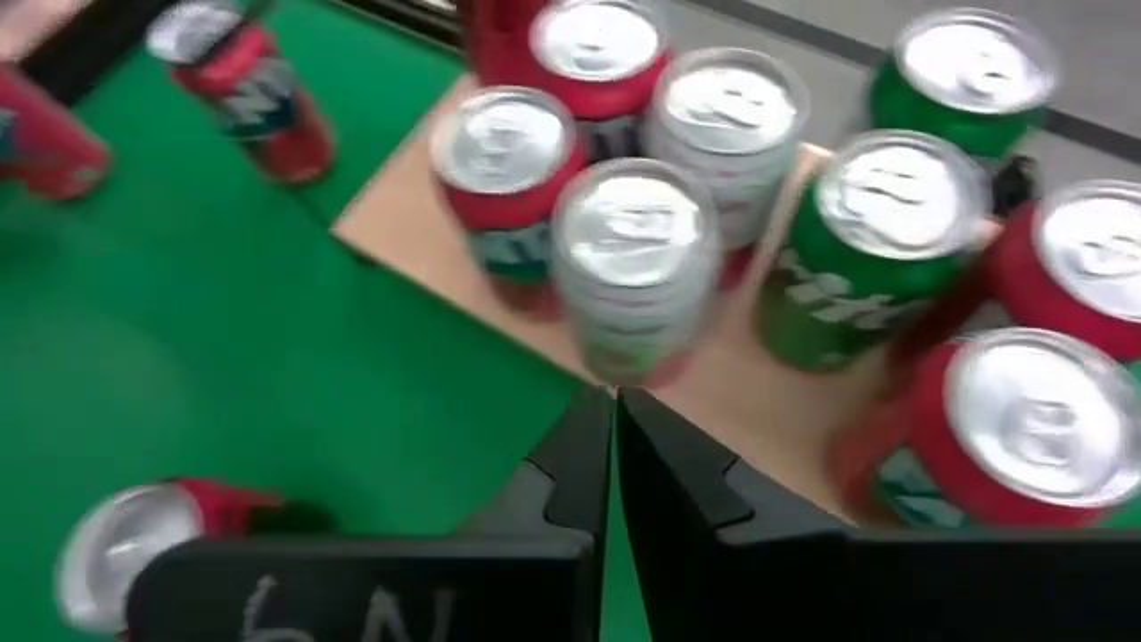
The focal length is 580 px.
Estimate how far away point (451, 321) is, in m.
0.39
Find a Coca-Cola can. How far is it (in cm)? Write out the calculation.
Position in the image: (599, 50)
Edge pixels: (539, 86), (663, 72)
Apparent size = √((663 − 539)² + (86 − 72)²) = 125 px
Actual size ≈ 5.3 cm
Distance = focal length × actual size ÷ apparent size = 580 × 5.3 ÷ 125 = 24.6 cm
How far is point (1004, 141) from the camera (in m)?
0.22
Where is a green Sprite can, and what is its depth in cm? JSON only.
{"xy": [965, 81], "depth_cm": 21.7}
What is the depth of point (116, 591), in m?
0.22
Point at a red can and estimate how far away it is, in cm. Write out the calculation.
Position in the image: (243, 81)
Edge pixels: (219, 116), (281, 57)
Apparent size = √((281 − 219)² + (116 − 57)²) = 86 px
Actual size ≈ 5.4 cm
Distance = focal length × actual size ÷ apparent size = 580 × 5.4 ÷ 86 = 36.4 cm
